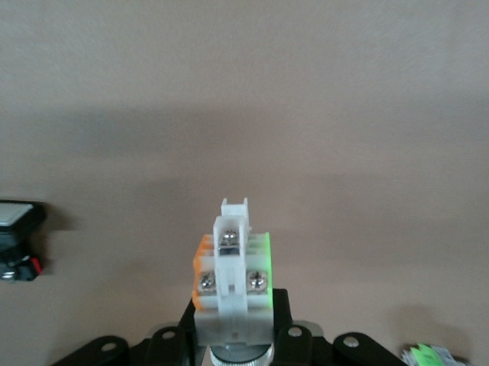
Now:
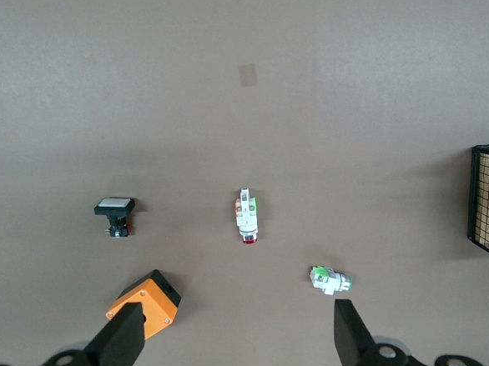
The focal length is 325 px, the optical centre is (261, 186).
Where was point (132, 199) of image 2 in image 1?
[38, 206]
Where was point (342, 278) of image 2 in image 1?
out of view
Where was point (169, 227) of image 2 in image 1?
[120, 262]
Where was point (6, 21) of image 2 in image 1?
out of view
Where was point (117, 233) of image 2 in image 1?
[9, 274]
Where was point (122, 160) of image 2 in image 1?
[7, 120]
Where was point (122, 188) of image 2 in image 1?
[15, 182]
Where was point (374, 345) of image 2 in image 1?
on the gripper
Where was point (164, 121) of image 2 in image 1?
[93, 27]
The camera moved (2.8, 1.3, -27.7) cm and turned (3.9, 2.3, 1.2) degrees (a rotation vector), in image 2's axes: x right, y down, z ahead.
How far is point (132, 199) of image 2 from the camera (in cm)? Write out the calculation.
In image 1: (38, 206)
Lens distortion: small
Without the rotation = (38, 206) rotated by (-3.9, -2.3, -1.2) degrees = (17, 234)
Shift in x = 17 - 132 = -115 px
Pixels from centre = 17 - 261 = -244 px
Depth = (focal length × move right - pixels from centre × move ahead) / shift = (325 × 2.8 - (-244) × (-27.7)) / (-115) = (910 - 6758.8) / (-115) = -5848.8 / (-115) = 50.9 cm
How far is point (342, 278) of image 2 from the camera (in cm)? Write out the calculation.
In image 1: out of view, so can't triangulate
Depth ≈ 51.9 cm
